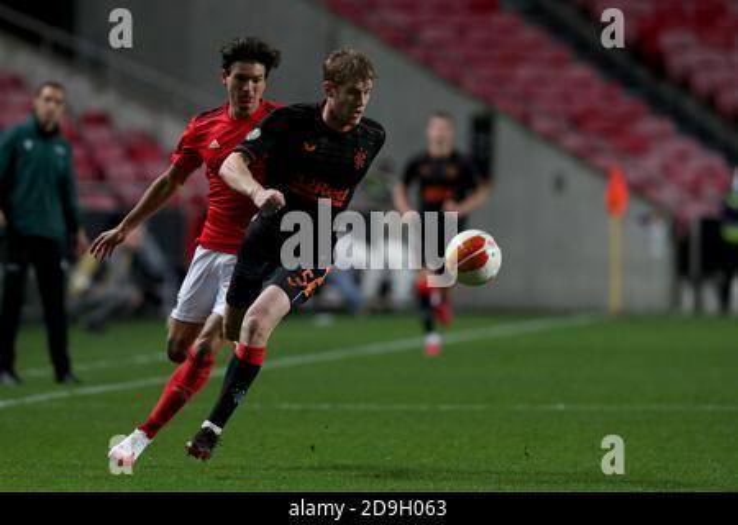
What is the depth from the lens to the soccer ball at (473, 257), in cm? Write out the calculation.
Edges: (444, 257), (502, 257)
Actual size across the line of sight ≈ 30.8 cm
Size in pixels = 502 - 444 = 58 px
Focal length ≈ 3490 px
Distance from the camera = focal length * actual size / size in pixels = 3490 * 30.8 / 58 = 1853.3 cm
